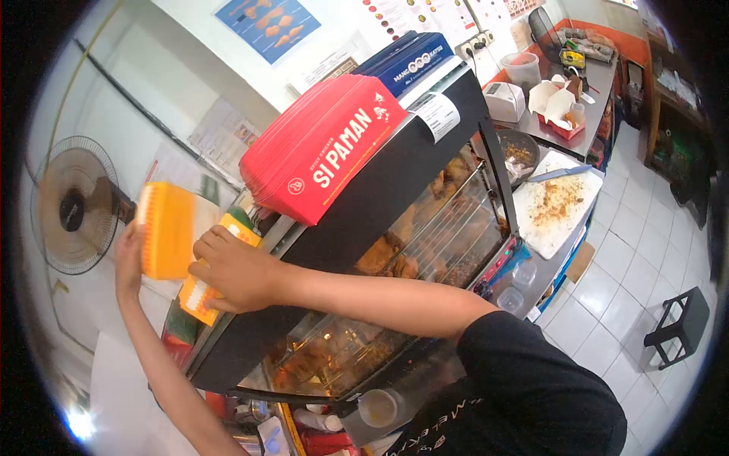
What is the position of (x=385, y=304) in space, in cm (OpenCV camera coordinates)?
(1.6, 8.8, 26.6)

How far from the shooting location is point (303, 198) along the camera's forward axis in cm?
22.7

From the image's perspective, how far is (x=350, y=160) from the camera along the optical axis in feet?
0.790

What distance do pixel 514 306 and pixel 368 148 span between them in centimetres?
67.1

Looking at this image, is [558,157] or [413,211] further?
[558,157]

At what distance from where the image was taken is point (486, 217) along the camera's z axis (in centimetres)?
68.8

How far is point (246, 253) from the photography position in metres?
0.276

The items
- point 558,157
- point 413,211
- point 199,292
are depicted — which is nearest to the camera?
point 199,292

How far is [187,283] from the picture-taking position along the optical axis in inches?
10.40

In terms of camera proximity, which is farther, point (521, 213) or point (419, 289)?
point (521, 213)

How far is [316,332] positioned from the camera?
517 mm

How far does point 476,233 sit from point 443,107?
19.45 inches

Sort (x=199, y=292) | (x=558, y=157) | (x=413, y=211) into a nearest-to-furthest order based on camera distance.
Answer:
(x=199, y=292) → (x=413, y=211) → (x=558, y=157)

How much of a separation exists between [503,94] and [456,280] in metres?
0.984

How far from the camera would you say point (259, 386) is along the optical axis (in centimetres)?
51.3

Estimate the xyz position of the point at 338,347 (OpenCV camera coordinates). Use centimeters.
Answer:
(-8.6, 31.0, 55.2)

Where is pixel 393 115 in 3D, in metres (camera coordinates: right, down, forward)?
(0.025, -0.132, 0.248)

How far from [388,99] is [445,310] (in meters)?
0.258

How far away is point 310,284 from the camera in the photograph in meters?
0.273

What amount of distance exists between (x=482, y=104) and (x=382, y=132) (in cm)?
24.5

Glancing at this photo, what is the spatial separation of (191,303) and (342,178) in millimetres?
288

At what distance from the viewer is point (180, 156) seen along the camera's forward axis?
0.645 m
